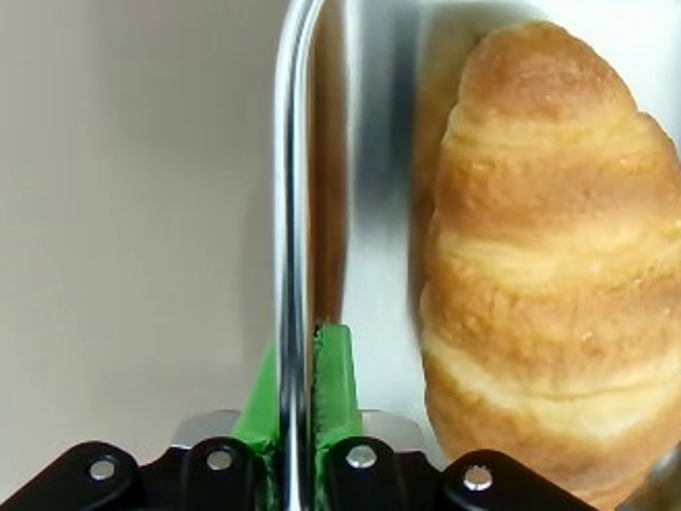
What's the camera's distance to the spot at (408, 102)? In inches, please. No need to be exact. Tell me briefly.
Seen from the camera, the spot at (408, 102) lies at a depth of 7 inches.
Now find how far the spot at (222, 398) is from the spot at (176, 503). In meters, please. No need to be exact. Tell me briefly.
The straight-line distance between the spot at (176, 503) and the spot at (222, 398) is 0.12 meters.
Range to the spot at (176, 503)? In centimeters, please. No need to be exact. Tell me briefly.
The camera is separated from the spot at (176, 503) by 10 centimeters.
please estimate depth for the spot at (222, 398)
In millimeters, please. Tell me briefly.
The estimated depth of the spot at (222, 398) from the camera is 228 millimeters.
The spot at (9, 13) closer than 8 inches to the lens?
yes
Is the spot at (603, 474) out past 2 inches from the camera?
yes
